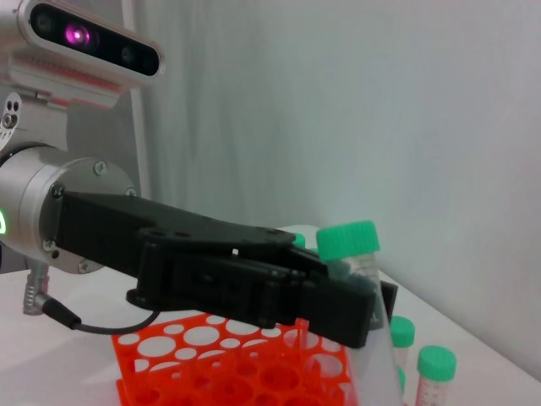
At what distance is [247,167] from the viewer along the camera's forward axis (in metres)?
0.942

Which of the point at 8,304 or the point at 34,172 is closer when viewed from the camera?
the point at 34,172

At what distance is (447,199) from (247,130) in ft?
1.540

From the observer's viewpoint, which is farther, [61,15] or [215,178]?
[215,178]

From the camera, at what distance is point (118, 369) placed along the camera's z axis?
42.8 centimetres

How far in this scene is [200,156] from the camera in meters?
1.150

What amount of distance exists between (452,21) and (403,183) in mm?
177

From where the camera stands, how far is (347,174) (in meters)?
0.674

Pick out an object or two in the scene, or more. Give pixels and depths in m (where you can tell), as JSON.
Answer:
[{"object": "rack", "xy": [211, 364], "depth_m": 0.414}, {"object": "tube", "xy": [359, 266]}]

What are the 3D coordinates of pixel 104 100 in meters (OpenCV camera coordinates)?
(-0.070, -0.042, 0.210)

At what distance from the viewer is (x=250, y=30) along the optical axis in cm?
85.8

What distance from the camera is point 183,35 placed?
113.2cm

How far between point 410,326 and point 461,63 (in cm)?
27.9

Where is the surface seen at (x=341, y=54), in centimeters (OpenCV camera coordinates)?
(8.3, -18.9, 64.9)

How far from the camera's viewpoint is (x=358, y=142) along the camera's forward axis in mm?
644

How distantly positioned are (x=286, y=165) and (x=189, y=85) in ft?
1.442

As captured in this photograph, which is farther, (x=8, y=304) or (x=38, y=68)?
(x=8, y=304)

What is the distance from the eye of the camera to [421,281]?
22.89 inches
